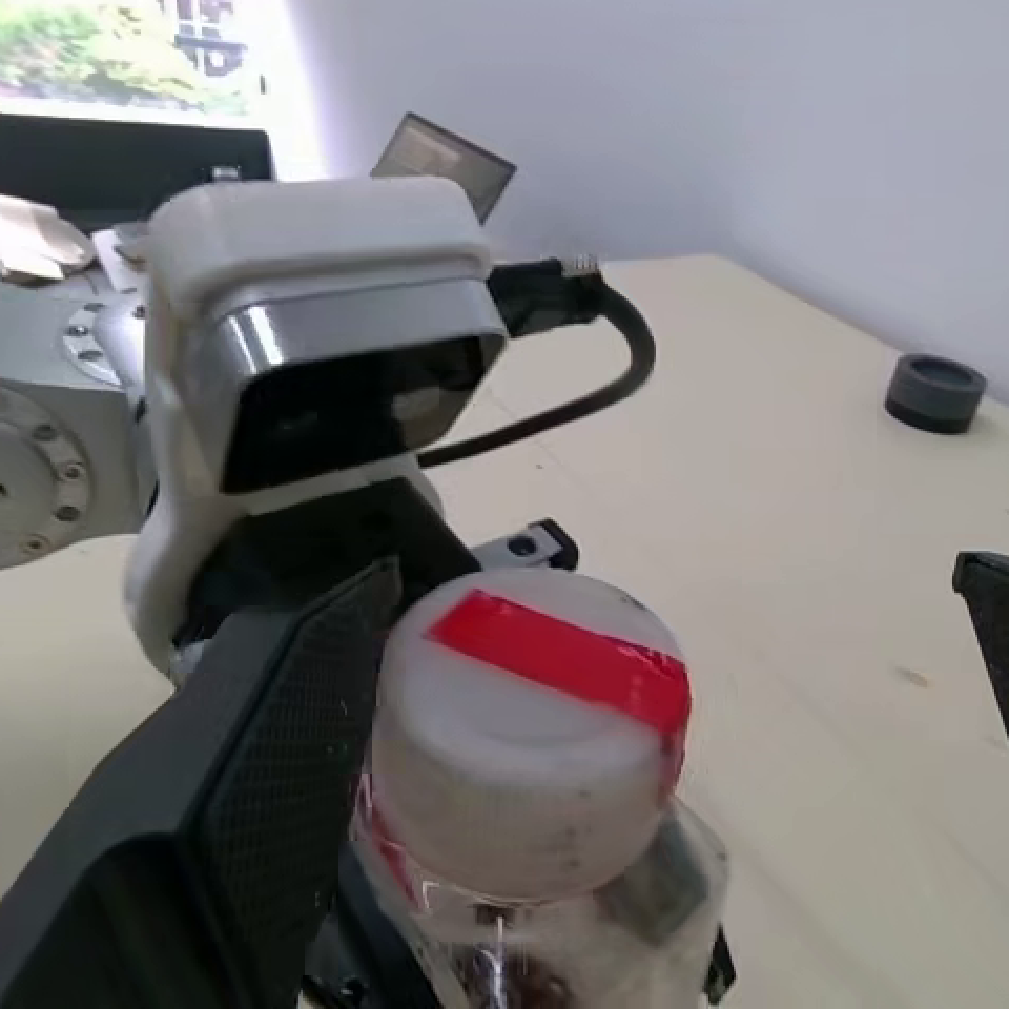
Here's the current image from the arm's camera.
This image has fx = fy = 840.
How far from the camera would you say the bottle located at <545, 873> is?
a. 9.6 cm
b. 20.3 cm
a
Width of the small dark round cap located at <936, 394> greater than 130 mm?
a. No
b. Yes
a
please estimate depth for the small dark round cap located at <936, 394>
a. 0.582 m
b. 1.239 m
a
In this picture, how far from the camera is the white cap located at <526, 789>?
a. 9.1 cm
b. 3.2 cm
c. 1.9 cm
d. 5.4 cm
a
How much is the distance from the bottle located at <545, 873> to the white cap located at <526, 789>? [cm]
1.3 cm
